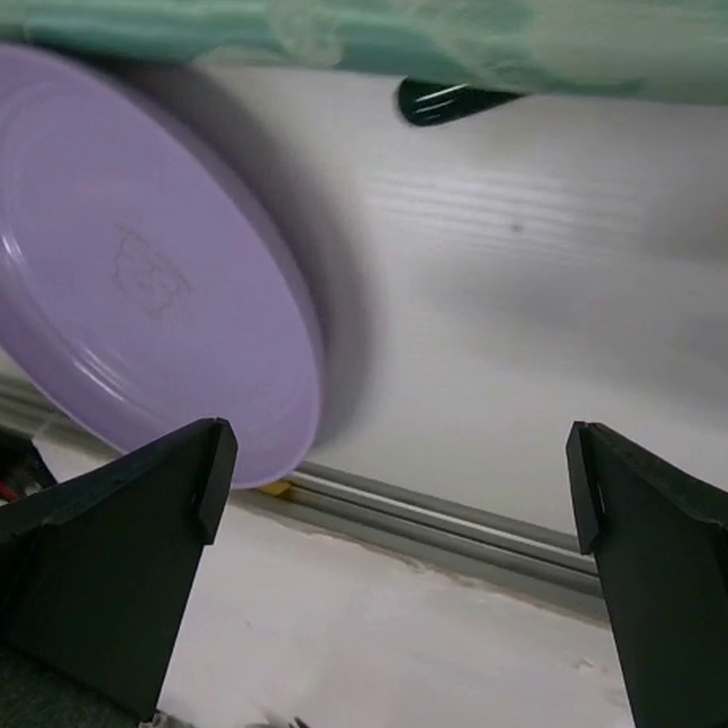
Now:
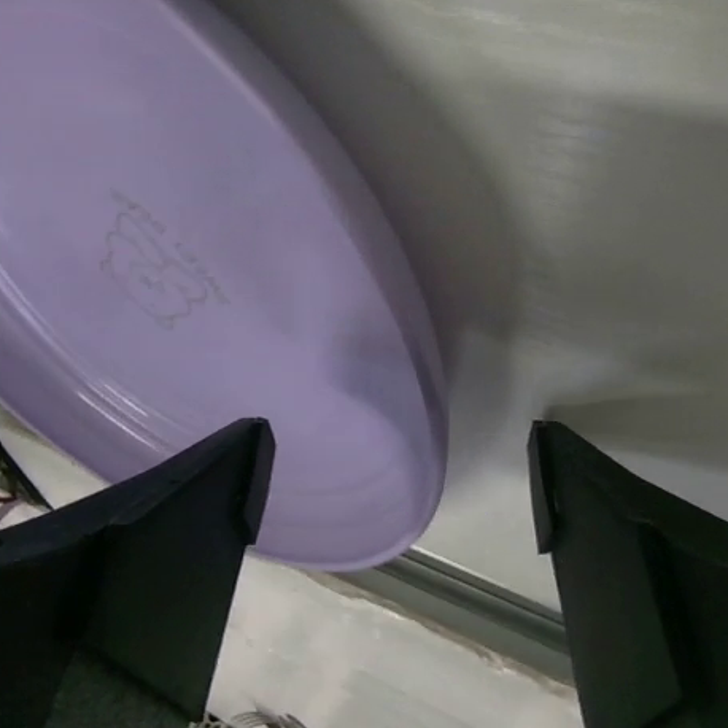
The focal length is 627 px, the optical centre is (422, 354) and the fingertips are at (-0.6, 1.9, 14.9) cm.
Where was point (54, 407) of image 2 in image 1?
[75, 390]
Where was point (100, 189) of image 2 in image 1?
[107, 221]
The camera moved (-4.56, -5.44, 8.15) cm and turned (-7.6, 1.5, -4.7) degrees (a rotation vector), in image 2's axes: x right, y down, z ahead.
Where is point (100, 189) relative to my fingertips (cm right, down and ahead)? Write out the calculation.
In image 1: (107, 221)
Lens distortion: small
Without the rotation = (107, 221) rotated by (7.6, -1.5, 4.7) degrees = (89, 101)
Parallax in y = 101 − 189 = -88 px
Pixels from centre = 101 − 354 = -253 px
Depth = (focal length × move down − pixels from centre × move ahead) ÷ parallax = (627 × (-5.44) − (-253) × 8.15) ÷ (-88) = (-3410.88 − (-2061.95)) ÷ (-88) = -1348.93 ÷ (-88) = 15.3 cm
Right of the camera ≈ -8.0 cm
Down from the camera ≈ -4.1 cm
From the fingertips = (right, down, depth) − fingertips = (-8.0, -4.1, 15.3) − (-0.6, 1.9, 14.9) = (-7.4, -6.0, 0.4) cm
If I closed now, would that point be between the fingertips? no
